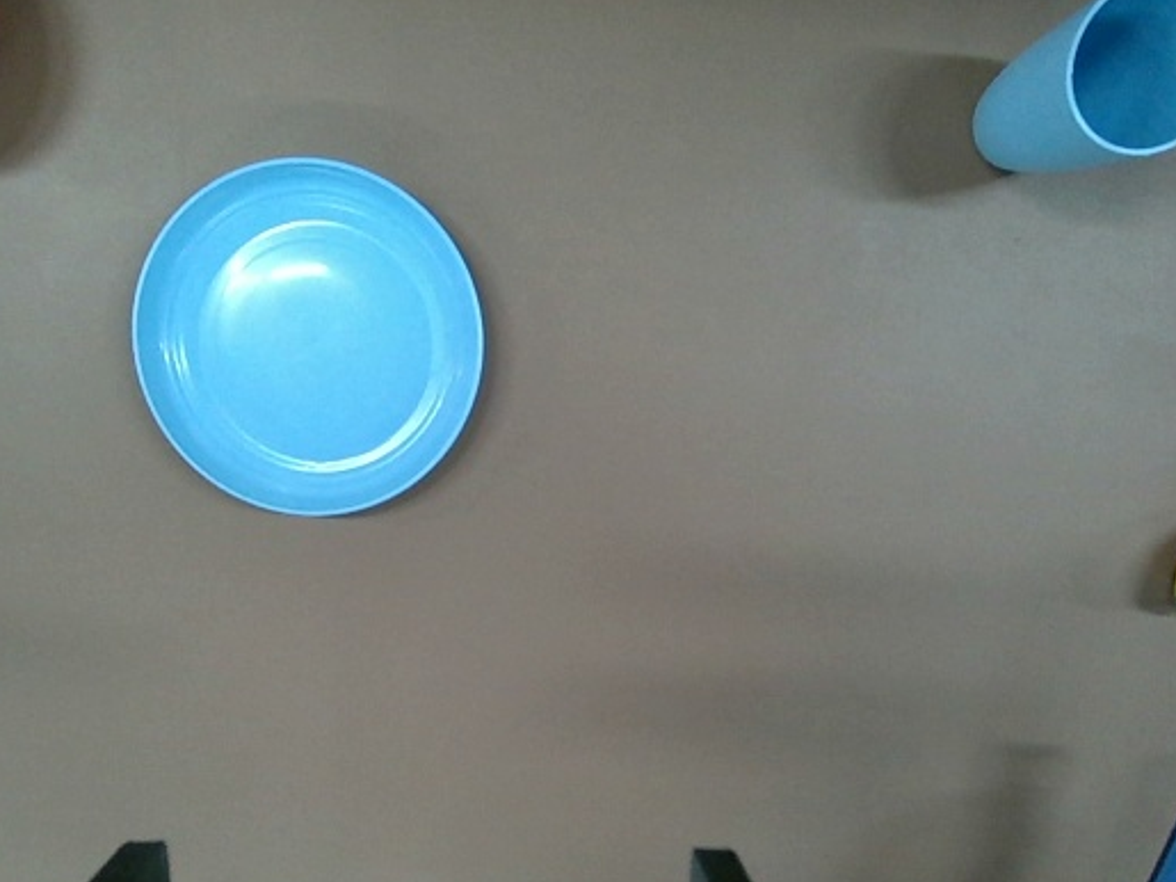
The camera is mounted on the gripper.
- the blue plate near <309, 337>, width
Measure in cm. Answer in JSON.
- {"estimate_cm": 20.1}
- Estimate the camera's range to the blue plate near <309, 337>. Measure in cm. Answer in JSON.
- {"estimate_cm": 51.7}
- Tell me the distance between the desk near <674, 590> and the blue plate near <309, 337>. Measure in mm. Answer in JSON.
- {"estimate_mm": 272}
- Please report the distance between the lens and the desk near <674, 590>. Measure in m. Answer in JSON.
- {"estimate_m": 0.560}
